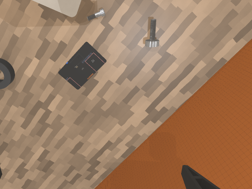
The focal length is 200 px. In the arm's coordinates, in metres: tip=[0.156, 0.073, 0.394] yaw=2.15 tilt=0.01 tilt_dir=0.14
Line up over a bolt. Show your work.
Bolt: at (97, 15)
Going straight down, the gripper lands at: (101, 50)
Error right in the picture ≈ -0.005 m
Error up in the picture ≈ 0.064 m
Picture right, in the arm's axes = (cos(yaw), sin(yaw)) = (cos(2.15), sin(2.15)) = (-0.547, 0.837)
Picture up, in the arm's axes = (-sin(yaw), cos(yaw)) = (-0.837, -0.547)
Move = error right × picture right + error up × picture up = -0.005 × (-0.547, 0.837) + 0.064 × (-0.837, -0.547) = (-0.051, -0.039) m
New position = tip + move = (0.156, 0.073) + (-0.051, -0.039) = (0.105, 0.034) m
Length of the move = √((-0.051)² + (-0.039)²) = 0.064 m
Lined up before the move (within 0.02 m)? 0.064 ≥ 0.02, so no
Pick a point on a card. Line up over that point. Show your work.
Card: at (82, 65)
Going straight down, the gripper lands at: (101, 50)
Error right in the picture ≈ -0.037 m
Error up in the picture ≈ -0.029 m
Picture right, in the arm's axes = (cos(yaw), sin(yaw)) = (cos(2.15), sin(2.15)) = (-0.547, 0.837)
Picture up, in the arm's axes = (-sin(yaw), cos(yaw)) = (-0.837, -0.547)
Move = error right × picture right + error up × picture up = -0.037 × (-0.547, 0.837) + (-0.029) × (-0.837, -0.547) = (0.045, -0.015) m
New position = tip + move = (0.156, 0.073) + (0.045, -0.015) = (0.201, 0.058) m
Length of the move = √(0.045² + (-0.015)²) = 0.047 m
Lined up before the move (within 0.02 m)? 0.047 ≥ 0.02, so no
